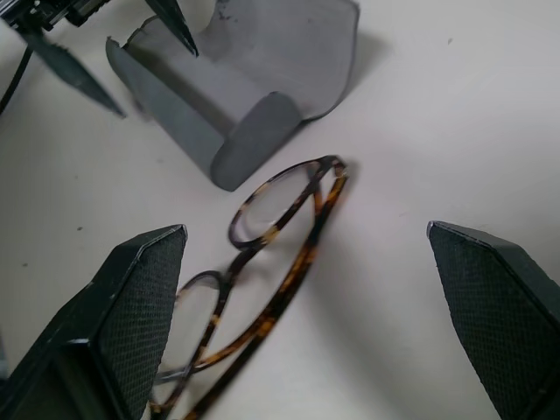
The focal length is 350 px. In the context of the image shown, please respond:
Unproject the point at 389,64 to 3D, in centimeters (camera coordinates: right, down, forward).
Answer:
(6.1, -7.9, 18.6)

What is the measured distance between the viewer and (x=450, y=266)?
8.9 cm

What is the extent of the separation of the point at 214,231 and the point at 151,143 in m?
0.087

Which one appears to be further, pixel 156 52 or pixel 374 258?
pixel 156 52

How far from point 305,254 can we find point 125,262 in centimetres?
8.9

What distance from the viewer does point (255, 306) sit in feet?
0.471

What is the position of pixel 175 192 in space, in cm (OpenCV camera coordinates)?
(-5.6, -0.9, 19.2)

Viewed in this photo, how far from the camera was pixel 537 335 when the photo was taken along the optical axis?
2.37 inches

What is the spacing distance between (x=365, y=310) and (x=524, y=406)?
0.218 feet

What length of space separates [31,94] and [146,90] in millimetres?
163

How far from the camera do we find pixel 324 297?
136 millimetres

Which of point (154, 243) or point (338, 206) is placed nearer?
point (154, 243)

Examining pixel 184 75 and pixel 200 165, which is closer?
pixel 200 165

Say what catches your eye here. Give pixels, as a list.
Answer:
- glasses [262, 262]

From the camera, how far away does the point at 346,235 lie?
146 mm

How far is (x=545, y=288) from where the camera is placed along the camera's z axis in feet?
0.207

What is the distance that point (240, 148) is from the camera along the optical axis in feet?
0.551

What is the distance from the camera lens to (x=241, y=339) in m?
0.138
